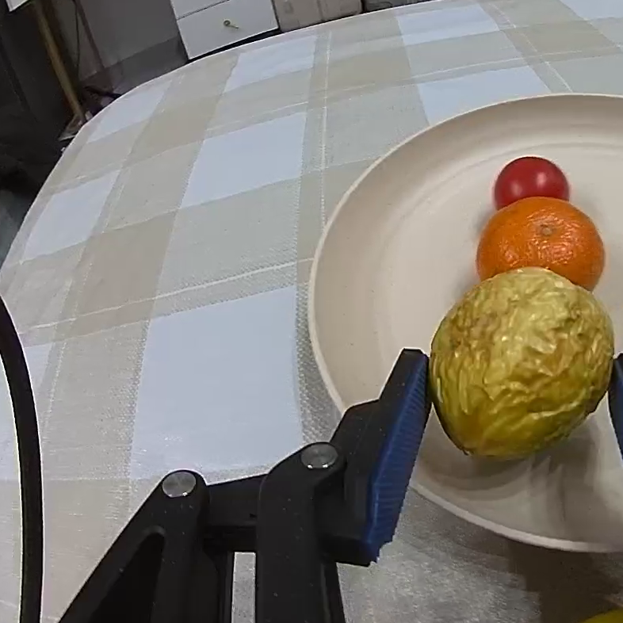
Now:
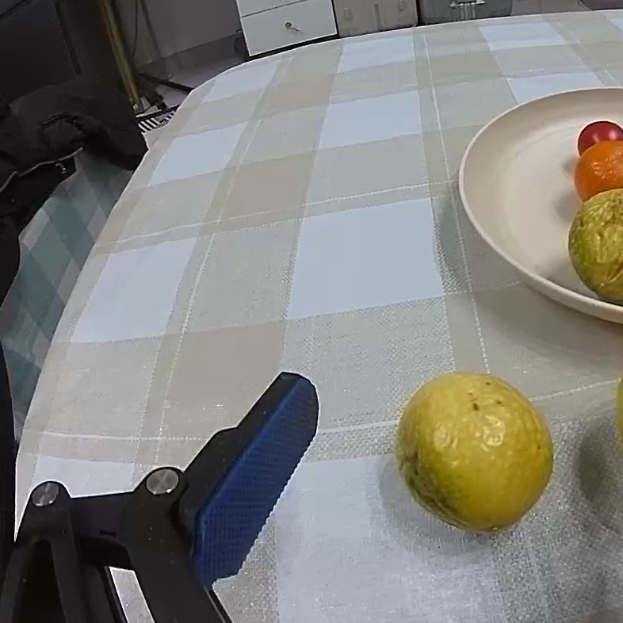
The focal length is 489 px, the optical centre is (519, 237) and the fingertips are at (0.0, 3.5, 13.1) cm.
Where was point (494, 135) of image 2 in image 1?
[379, 187]
